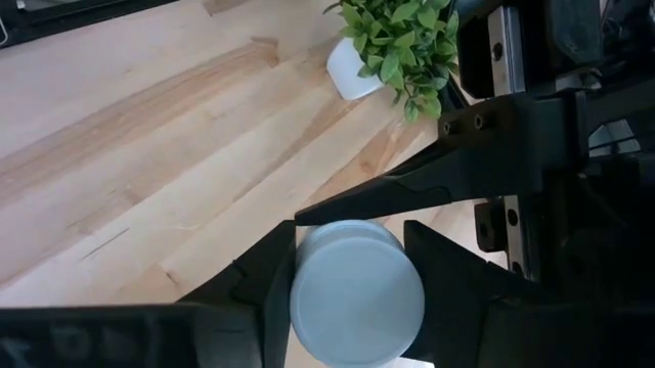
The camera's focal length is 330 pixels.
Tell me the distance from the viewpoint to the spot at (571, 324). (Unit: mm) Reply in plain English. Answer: Its depth is about 44 millimetres.
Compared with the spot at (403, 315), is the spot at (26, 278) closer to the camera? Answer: No.
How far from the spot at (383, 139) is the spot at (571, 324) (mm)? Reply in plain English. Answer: roughly 399 millimetres
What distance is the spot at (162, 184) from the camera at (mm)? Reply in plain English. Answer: I'd say 273 millimetres.
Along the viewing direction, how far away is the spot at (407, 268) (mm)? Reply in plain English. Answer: I'd say 87 millimetres.
